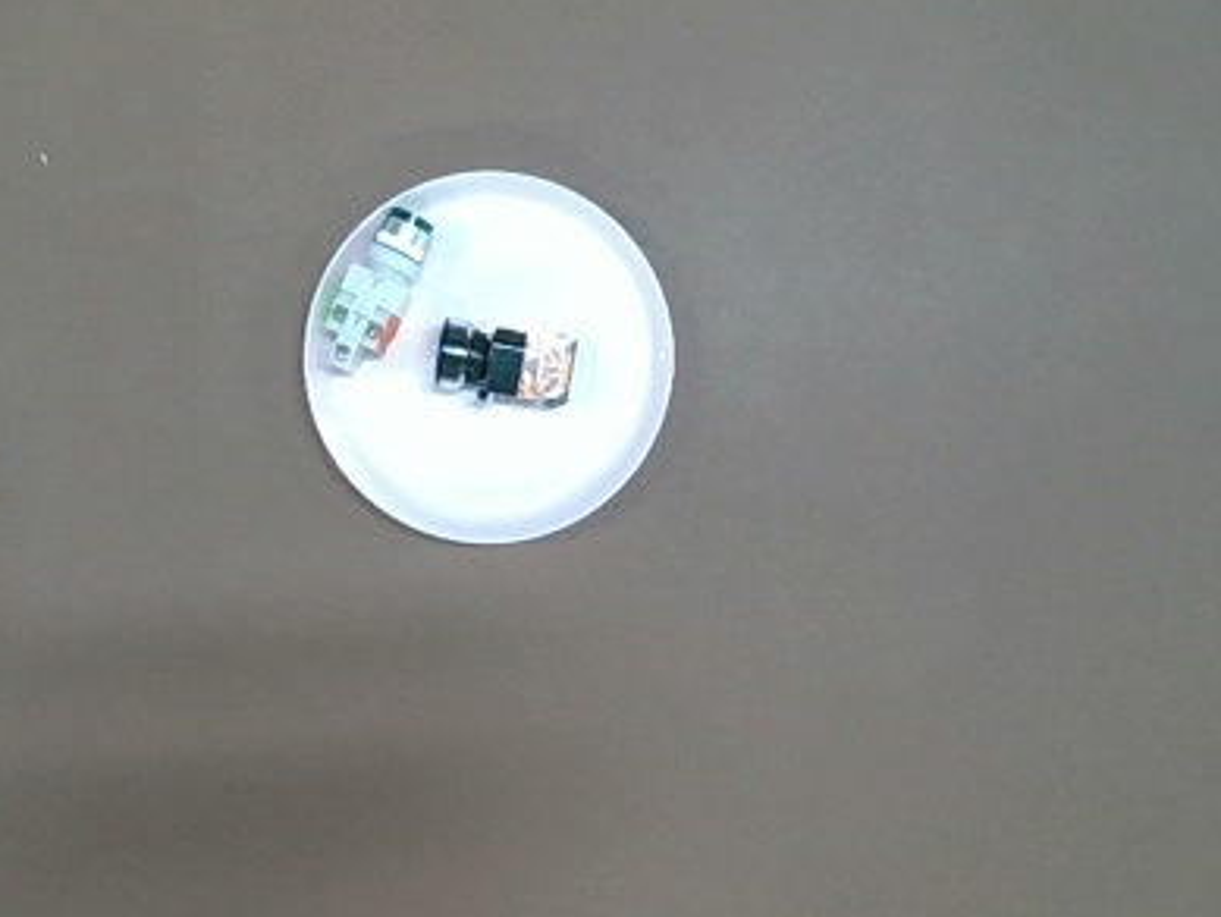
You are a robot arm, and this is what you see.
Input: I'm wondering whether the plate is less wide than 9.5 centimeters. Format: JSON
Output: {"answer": false}
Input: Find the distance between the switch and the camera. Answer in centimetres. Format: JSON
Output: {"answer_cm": 60}
